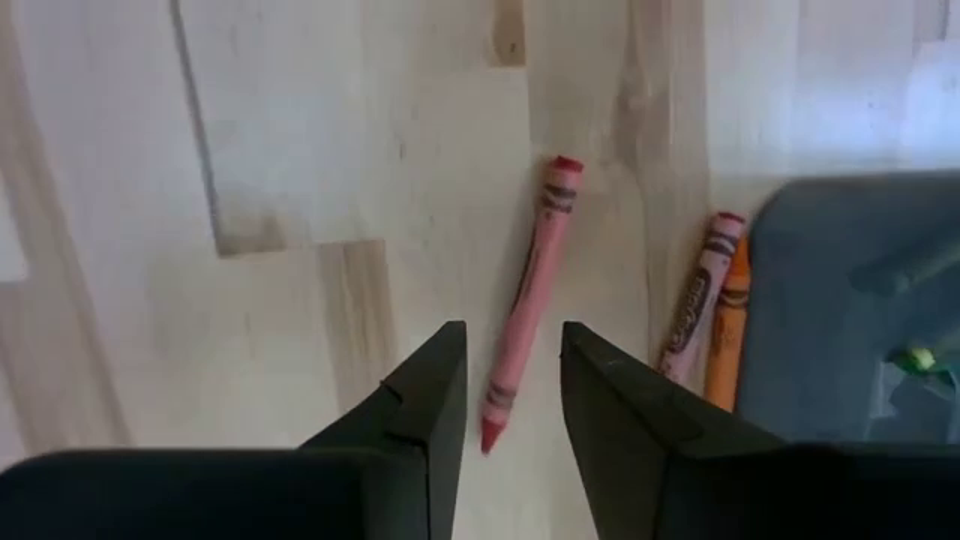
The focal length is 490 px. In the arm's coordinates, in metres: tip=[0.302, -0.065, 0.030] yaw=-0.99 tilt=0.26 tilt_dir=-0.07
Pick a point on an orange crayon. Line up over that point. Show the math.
Orange crayon: pixel (735, 293)
Spot straight below the gripper: (493, 308)
Error right in the picture ≈ 0.078 m
Error up in the picture ≈ 0.003 m
Picture right, in the arm's axes = (cos(yaw), sin(yaw)) = (cos(-0.99), sin(-0.99)) = (0.549, -0.836)
Picture up, in the arm's axes = (-sin(yaw), cos(yaw)) = (0.836, 0.549)
Move = error right × picture right + error up × picture up = 0.078 × (0.549, -0.836) + 0.003 × (0.836, 0.549) = (0.045, -0.064) m
Goal = tip + move = (0.302, -0.065) + (0.045, -0.064) = (0.347, -0.129) m
Length of the move = √(0.045² + (-0.064)²) = 0.078 m
Lined up already (within 0.02 m)? 0.078 ≥ 0.02, so no
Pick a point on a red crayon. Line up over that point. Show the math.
Red crayon: pixel (558, 195)
Spot straight below the gripper: (493, 308)
Error right in the picture ≈ 0.018 m
Error up in the picture ≈ 0.034 m
Picture right, in the arm's axes = (cos(yaw), sin(yaw)) = (cos(-0.99), sin(-0.99)) = (0.549, -0.836)
Picture up, in the arm's axes = (-sin(yaw), cos(yaw)) = (0.836, 0.549)
Move = error right × picture right + error up × picture up = 0.018 × (0.549, -0.836) + 0.034 × (0.836, 0.549) = (0.038, 0.004) m
Goal = tip + move = (0.302, -0.065) + (0.038, 0.004) = (0.340, -0.061) m
Length of the move = √(0.038² + 0.004²) = 0.038 m
Lined up already (within 0.02 m)? 0.038 ≥ 0.02, so no
